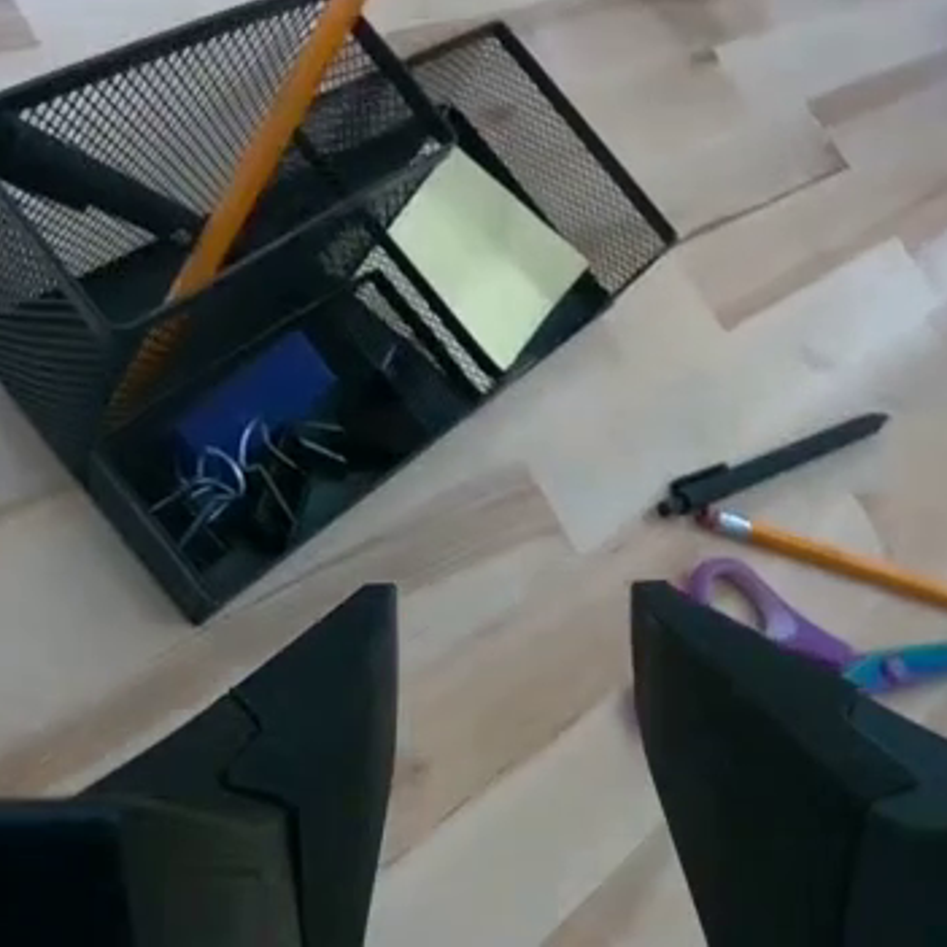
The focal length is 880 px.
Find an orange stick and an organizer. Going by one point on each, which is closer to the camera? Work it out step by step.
Orange stick: pixel (217, 241), depth ≈ 22.6 cm
Organizer: pixel (138, 122), depth ≈ 20.4 cm
Comparison: 20.4 < 22.6
Closer: organizer
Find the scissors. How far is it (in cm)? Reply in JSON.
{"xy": [894, 667], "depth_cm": 34.0}
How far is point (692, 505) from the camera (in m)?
0.329
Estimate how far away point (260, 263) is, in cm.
20.3
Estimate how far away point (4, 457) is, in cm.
24.3
